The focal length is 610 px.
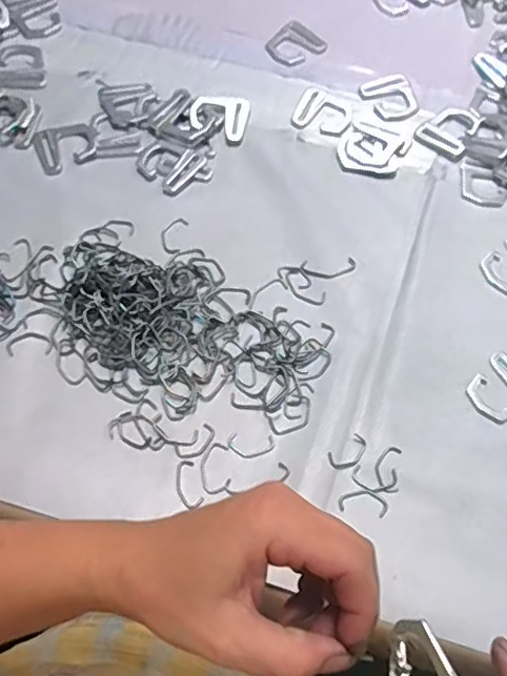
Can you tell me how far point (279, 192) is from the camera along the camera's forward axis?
1.780 feet

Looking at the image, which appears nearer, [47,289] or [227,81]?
[47,289]

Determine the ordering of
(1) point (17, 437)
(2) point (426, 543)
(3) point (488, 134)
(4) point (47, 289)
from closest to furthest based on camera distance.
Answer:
(2) point (426, 543)
(1) point (17, 437)
(4) point (47, 289)
(3) point (488, 134)

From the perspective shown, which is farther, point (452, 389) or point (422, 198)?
point (422, 198)

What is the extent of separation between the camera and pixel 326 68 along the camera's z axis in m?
0.621

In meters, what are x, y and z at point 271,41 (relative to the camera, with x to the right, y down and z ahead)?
(0.020, -0.281, 0.629)

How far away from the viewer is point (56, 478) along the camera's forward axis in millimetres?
423

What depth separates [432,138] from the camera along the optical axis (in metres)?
0.569

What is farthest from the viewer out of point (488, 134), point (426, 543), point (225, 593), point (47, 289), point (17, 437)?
point (488, 134)

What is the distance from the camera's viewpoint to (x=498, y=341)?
463 mm

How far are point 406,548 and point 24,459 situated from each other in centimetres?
27.2

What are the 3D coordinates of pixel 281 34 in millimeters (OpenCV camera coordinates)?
(30, -290, 635)

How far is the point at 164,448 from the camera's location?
43.5 cm

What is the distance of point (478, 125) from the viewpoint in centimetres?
56.6

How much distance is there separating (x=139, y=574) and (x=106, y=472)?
18.6cm

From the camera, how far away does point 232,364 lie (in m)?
0.464

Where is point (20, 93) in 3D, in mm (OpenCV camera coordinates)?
(-208, -217, 604)

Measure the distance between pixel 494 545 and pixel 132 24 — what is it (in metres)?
0.583

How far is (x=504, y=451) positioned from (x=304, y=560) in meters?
0.248

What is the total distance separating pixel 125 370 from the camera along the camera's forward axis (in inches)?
18.33

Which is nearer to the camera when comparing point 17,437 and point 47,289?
point 17,437

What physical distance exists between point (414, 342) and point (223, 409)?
0.158 meters

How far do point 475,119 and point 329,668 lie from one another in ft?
1.654
